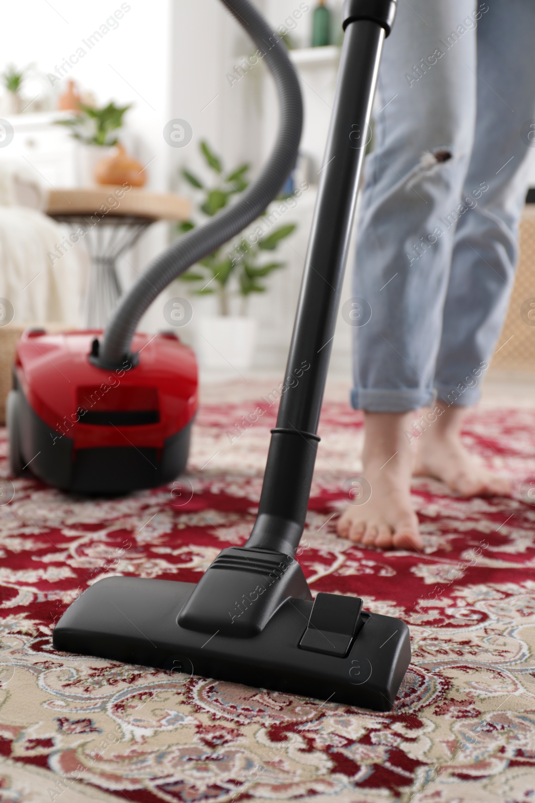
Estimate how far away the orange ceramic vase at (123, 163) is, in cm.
275.6
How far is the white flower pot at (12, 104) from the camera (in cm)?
387.1
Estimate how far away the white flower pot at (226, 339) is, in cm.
356.6
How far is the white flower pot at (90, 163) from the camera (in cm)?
297.1
